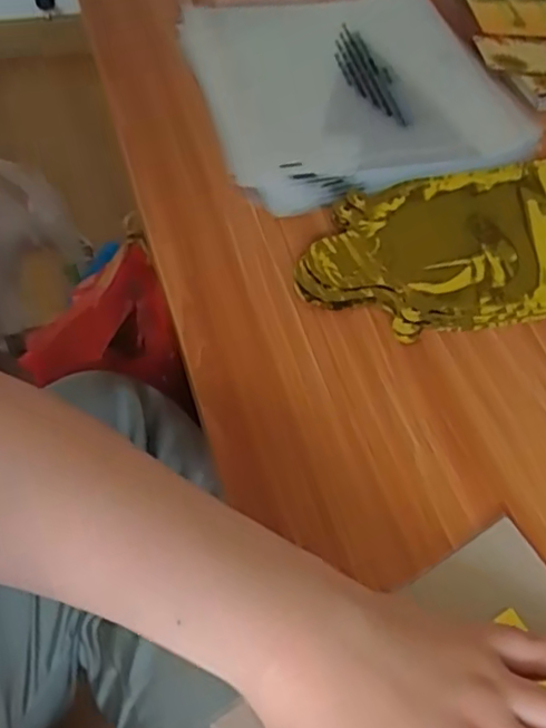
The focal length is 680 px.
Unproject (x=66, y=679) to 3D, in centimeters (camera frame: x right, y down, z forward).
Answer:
(-14.0, 21.5, 47.0)

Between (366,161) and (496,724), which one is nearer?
(496,724)

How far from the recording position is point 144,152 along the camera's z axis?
388 millimetres

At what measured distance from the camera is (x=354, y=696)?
0.780 ft

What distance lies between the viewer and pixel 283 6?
0.53 m

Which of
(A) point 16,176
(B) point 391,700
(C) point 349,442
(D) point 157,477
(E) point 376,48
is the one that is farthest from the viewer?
(A) point 16,176

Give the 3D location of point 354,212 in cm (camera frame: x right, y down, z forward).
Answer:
(5.1, -9.4, 41.8)

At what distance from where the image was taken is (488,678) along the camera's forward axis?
0.26 m

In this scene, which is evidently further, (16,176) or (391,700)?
(16,176)

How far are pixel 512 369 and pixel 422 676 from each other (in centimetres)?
18.2

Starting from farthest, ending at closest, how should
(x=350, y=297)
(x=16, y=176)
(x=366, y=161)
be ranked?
(x=16, y=176) > (x=366, y=161) > (x=350, y=297)

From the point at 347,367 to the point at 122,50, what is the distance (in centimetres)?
38.8

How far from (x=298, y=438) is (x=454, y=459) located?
0.264ft

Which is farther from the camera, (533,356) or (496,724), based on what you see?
(533,356)

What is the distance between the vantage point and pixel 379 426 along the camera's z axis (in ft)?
1.15

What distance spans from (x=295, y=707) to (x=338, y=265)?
241mm

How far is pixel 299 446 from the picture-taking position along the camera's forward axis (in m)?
0.35

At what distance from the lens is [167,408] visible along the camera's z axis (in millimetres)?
505

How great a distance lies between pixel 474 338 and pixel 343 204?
4.62 inches

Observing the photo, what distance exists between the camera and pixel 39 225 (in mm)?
1264

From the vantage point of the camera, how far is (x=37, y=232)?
1.26 meters

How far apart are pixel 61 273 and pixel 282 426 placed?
3.259 feet

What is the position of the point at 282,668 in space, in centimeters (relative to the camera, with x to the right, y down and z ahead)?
(0.4, 10.7, 23.8)
